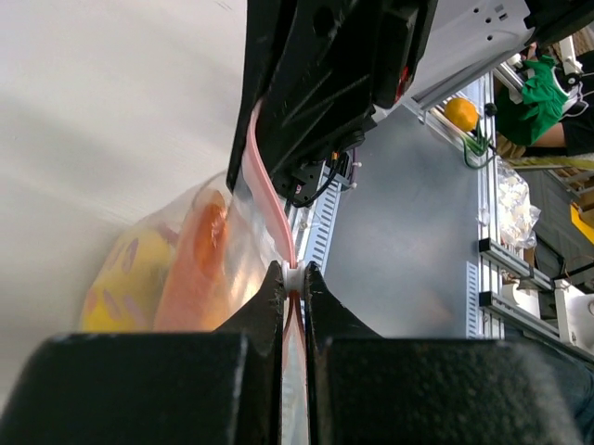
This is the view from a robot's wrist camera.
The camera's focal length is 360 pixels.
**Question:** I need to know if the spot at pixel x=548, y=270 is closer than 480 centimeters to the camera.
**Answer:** yep

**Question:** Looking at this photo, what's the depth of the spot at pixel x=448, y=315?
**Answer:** 66.9 centimeters

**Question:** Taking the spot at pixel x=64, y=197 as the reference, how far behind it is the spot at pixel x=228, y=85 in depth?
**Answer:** 16.5 centimeters

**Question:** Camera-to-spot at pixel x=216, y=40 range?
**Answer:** 55.8 centimeters

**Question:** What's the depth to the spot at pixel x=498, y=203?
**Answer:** 90.2 centimeters

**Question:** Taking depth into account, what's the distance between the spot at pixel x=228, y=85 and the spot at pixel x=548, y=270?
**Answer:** 311.2 centimeters

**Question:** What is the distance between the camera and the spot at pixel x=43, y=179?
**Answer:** 37.3 centimeters

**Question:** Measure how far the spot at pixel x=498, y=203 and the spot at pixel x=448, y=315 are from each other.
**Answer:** 39.1 centimeters

